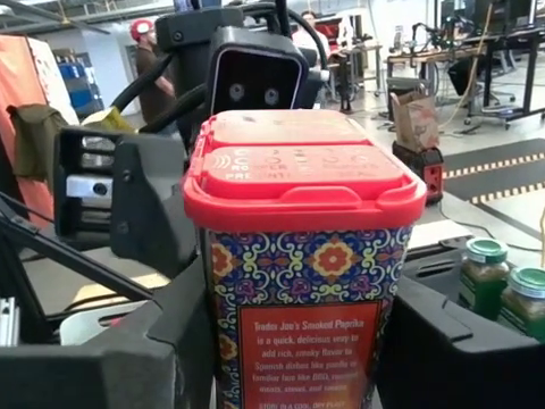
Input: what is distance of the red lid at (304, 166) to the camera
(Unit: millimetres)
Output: 74 millimetres from the camera.
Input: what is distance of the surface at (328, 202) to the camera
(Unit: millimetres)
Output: 67 millimetres from the camera.
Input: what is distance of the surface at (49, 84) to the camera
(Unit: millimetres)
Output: 3633 millimetres from the camera.
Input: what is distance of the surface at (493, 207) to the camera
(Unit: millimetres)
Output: 2455 millimetres from the camera.
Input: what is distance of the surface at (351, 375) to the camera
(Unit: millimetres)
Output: 85 millimetres from the camera.
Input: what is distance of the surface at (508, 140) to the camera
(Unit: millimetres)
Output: 3597 millimetres from the camera.
